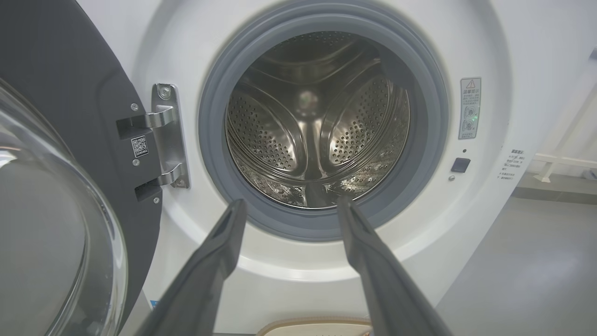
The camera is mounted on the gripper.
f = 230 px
Input: Estimate the true distance between the spot at pixel x=159, y=87 and the spot at pixel x=446, y=107.
1) 18.9 inches
2) 12.8 inches
Output: 2
Input: am i right that the spot at pixel x=446, y=107 is further from camera than the spot at pixel x=528, y=202
1) No
2) Yes
Output: 1
Input: Where along the depth axis is the spot at pixel x=167, y=143, counting from the camera?
1) 26.7 inches
2) 16.8 inches
3) 10.5 inches
Output: 3
Input: Tell me the distance between the camera and the spot at pixel x=424, y=32.
1) 13.3 inches
2) 6.3 inches
3) 9.2 inches
Output: 3
Input: distance between the spot at pixel x=167, y=143 and the spot at pixel x=268, y=298?
1) 12.3 inches
2) 5.9 inches
3) 25.5 inches
4) 52.8 inches
Output: 1
Input: please estimate depth for the spot at pixel x=490, y=62
1) 46.5 inches
2) 21.2 inches
3) 9.7 inches
4) 4.4 inches
Output: 3
Input: Distance of the spot at pixel x=268, y=298 from the lens?
1) 15.8 inches
2) 33.6 inches
3) 7.5 inches
4) 71.4 inches
Output: 1
